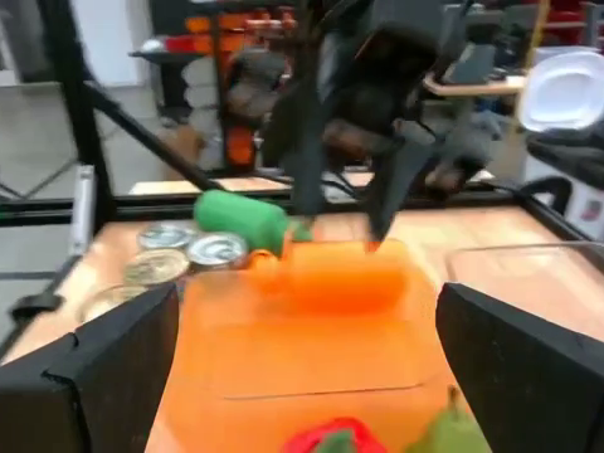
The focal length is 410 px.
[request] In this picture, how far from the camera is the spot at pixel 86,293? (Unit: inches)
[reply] 20.1 in
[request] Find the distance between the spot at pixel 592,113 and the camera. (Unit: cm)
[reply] 190.9 cm
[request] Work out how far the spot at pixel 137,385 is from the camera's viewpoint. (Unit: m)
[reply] 0.079 m
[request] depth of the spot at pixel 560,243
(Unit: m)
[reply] 0.614 m
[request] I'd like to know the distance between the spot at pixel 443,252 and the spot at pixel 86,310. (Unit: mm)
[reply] 471 mm
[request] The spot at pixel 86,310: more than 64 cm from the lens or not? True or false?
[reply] False
